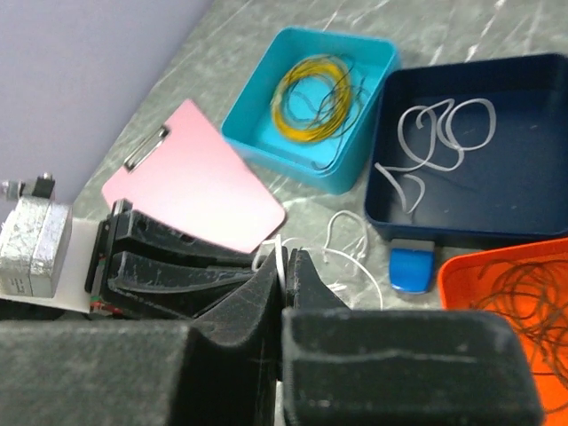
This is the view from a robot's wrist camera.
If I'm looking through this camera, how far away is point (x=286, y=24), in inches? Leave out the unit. 24.2
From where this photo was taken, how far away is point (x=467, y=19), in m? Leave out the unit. 0.468
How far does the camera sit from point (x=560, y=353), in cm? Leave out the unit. 31.0
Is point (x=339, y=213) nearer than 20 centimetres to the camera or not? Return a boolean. false
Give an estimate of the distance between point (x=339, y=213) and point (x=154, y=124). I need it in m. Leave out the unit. 0.393
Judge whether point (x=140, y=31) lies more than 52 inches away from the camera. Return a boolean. false
